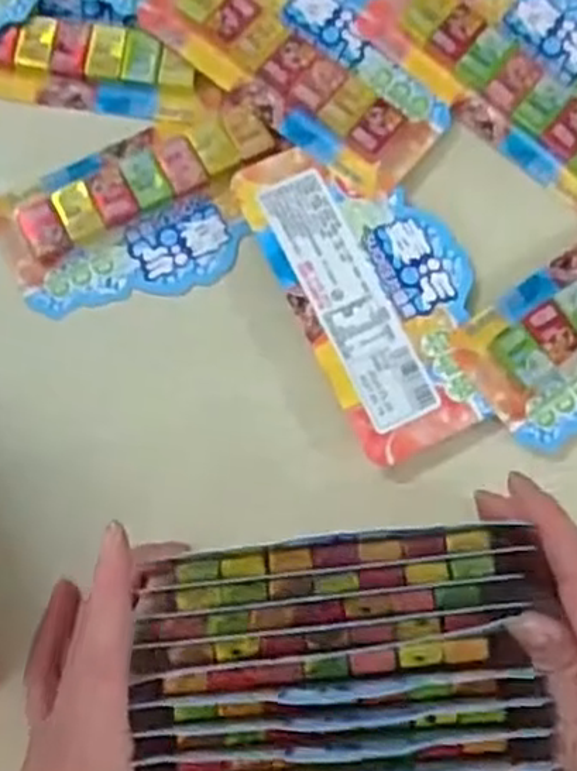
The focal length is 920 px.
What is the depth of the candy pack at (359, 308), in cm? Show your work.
Edges: (300, 150), (448, 439)
True size ≈ 14.1 cm
Apparent size = √((448 − 300)² + (439 − 150)²) = 325 px
Distance = focal length × true size ÷ apparent size = 920 × 14.1 ÷ 325 = 39.9 cm
